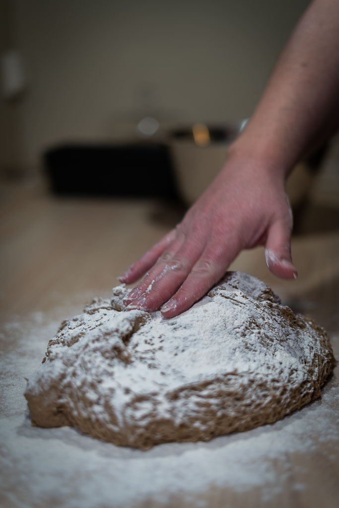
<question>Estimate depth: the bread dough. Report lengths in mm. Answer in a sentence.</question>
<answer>Measured from the camera, the bread dough is 662 millimetres away.</answer>
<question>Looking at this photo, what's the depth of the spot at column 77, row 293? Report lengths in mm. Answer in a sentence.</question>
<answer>Judging by eye, the spot at column 77, row 293 is 972 millimetres from the camera.</answer>
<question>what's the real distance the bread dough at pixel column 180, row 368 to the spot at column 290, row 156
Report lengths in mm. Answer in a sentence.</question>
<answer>The distance from the bread dough at pixel column 180, row 368 to the spot at column 290, row 156 is 311 millimetres.</answer>
